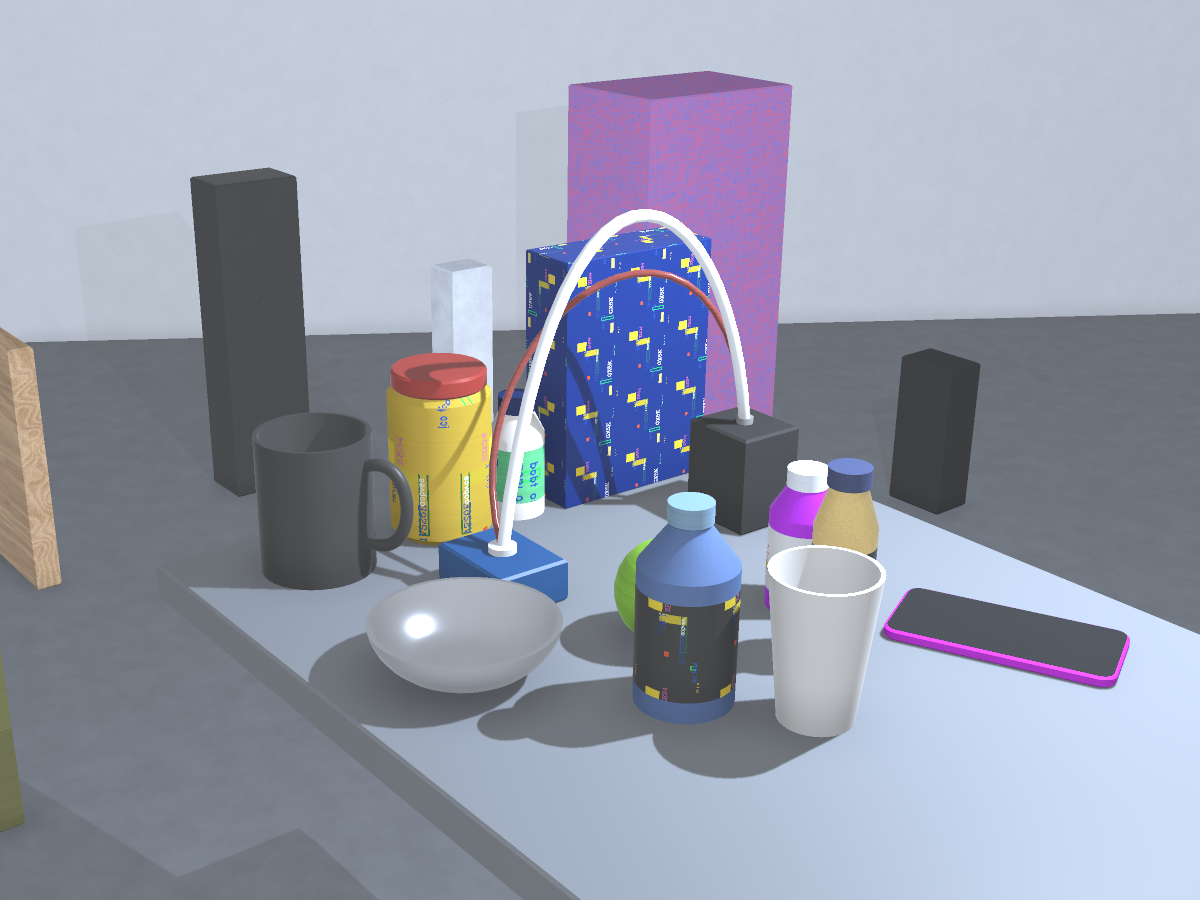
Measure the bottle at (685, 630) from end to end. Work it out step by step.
Actual size ≈ 14.7 cm
Endpoints: (681, 723), (692, 492)
Size in the image = √((692 - 681)² + (723 - 492)²) = 231 px
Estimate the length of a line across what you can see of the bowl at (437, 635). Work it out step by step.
Actual size ≈ 12.7 cm
Endpoints: (367, 635), (559, 635)
Size in the image = 559 - 367 = 192 px
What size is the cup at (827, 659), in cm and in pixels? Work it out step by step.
Actual size ≈ 11.9 cm
Endpoints: (827, 546), (827, 736)
Size in the image = 736 - 546 = 190 px
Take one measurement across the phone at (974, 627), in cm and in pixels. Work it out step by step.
Actual size ≈ 15.9 cm
Endpoints: (894, 609), (1123, 662)
Size in the image = √((1123 - 894)² + (662 - 609)²) = 235 px
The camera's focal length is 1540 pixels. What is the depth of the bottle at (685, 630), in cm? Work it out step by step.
Distance = focal length × actual size / size in the image = 1540 × 14.7 / 231 = 98.0 cm
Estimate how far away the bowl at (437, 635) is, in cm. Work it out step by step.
Distance = focal length × actual size / size in the image = 1540 × 12.7 / 192 = 101.9 cm
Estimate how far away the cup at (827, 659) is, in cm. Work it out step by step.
Distance = focal length × actual size / size in the image = 1540 × 11.9 / 190 = 96.5 cm
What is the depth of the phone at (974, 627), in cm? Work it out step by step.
Distance = focal length × actual size / size in the image = 1540 × 15.9 / 235 = 104.2 cm
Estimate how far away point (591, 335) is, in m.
1.245
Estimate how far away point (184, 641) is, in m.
2.837
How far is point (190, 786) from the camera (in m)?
2.401
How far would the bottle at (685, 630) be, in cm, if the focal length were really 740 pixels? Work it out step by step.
Distance = focal length × actual size / size in the image = 740 × 14.7 / 231 = 47.1 cm
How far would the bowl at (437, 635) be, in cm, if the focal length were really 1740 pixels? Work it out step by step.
Distance = focal length × actual size / size in the image = 1740 × 12.7 / 192 = 115.1 cm
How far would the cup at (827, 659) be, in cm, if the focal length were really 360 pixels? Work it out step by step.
Distance = focal length × actual size / size in the image = 360 × 11.9 / 190 = 22.5 cm
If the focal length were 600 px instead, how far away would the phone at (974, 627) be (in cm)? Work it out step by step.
Distance = focal length × actual size / size in the image = 600 × 15.9 / 235 = 40.6 cm
